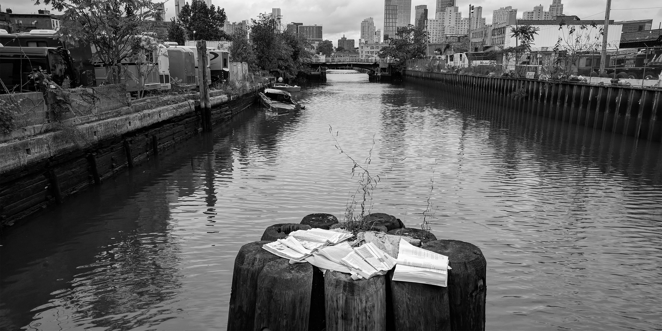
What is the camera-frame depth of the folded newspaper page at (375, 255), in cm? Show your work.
Edge pixels: (362, 245), (391, 269)
True size across the view ~ 32.9 cm
Apparent size = sqrt((391 - 362)**2 + (269 - 245)**2) = 38 px
Focal length ~ 470 px
Distance from the camera = focal length * true size / apparent size = 470 * 32.9 / 38 = 406.9 cm
